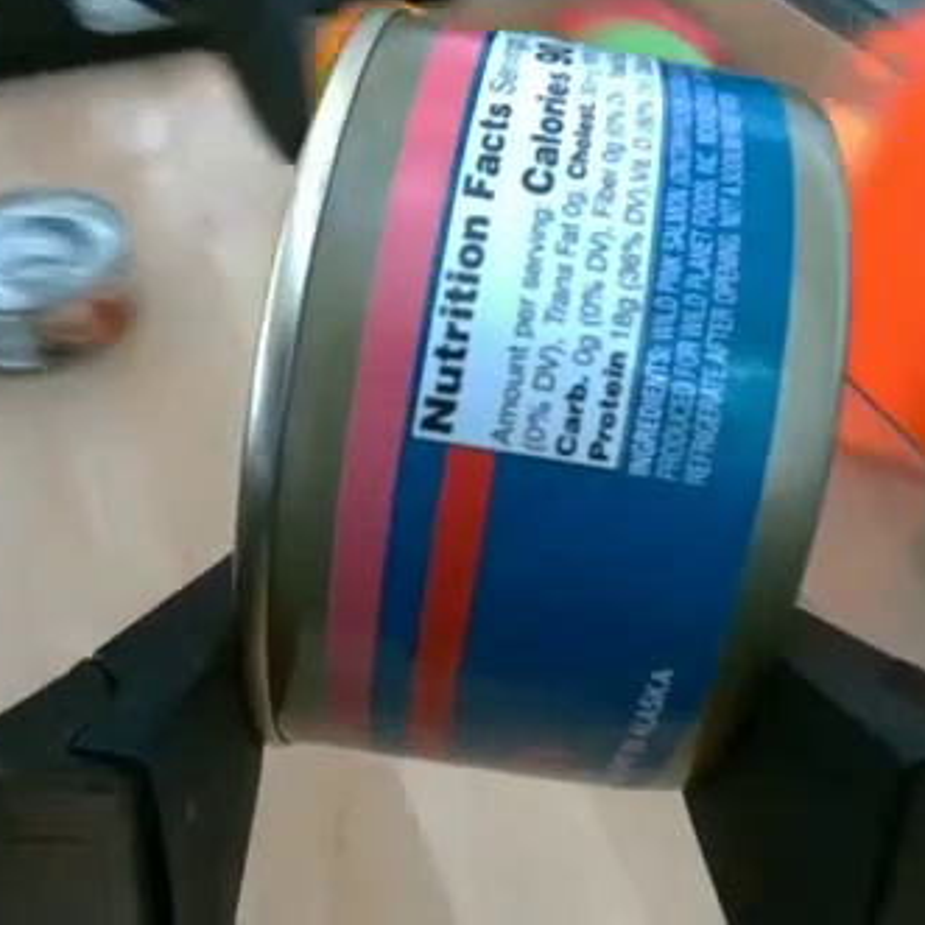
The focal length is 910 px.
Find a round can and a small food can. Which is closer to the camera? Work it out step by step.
Round can: at (543, 395), depth ≈ 6.9 cm
Small food can: at (29, 255), depth ≈ 35.5 cm
Comparison: 6.9 < 35.5
Closer to the camera: round can
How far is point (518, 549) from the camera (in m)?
0.071
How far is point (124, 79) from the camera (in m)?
0.555
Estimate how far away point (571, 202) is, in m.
0.072
